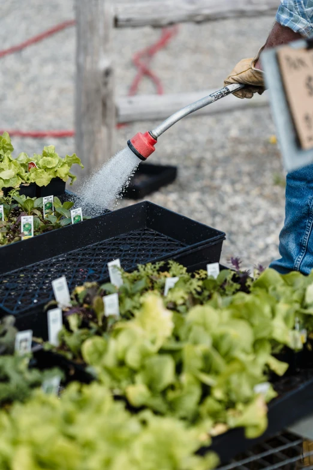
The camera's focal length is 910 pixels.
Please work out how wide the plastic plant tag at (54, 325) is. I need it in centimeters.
Just about 2.8 centimeters.
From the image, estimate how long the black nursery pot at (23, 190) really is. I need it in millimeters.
Around 86 millimeters long.
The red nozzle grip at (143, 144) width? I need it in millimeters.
The red nozzle grip at (143, 144): about 61 millimeters.
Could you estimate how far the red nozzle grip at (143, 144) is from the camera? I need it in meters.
The camera is 2.212 meters from the red nozzle grip at (143, 144).
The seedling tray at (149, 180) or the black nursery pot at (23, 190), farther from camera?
Probably the seedling tray.
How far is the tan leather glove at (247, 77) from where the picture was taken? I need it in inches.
Approximately 89.1 inches.
